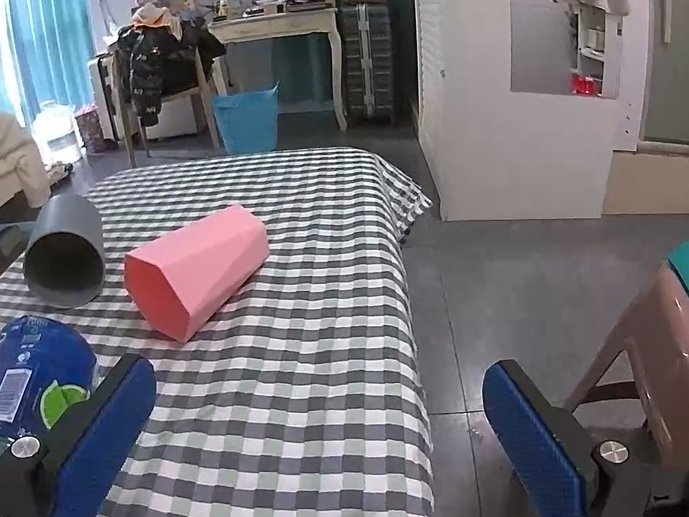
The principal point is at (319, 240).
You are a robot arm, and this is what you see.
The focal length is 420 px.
Relative to the camera, what is the 3D location of the grey cylinder? Give three values in cm along the axes x right, y down, z forward.
Answer: (-24.2, 1.7, 34.8)
